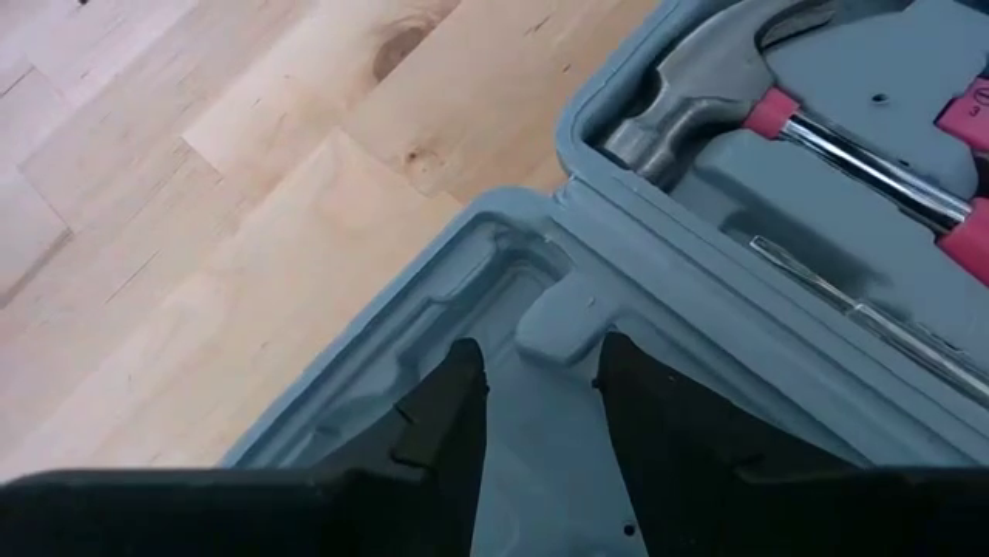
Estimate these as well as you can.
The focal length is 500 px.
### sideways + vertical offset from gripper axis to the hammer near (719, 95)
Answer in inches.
right: 1.7 inches, up: 2.2 inches

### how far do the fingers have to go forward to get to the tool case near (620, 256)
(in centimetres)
0.9 centimetres

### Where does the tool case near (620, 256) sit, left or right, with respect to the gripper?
right

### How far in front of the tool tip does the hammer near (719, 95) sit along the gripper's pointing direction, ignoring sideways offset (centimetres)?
3.3 centimetres

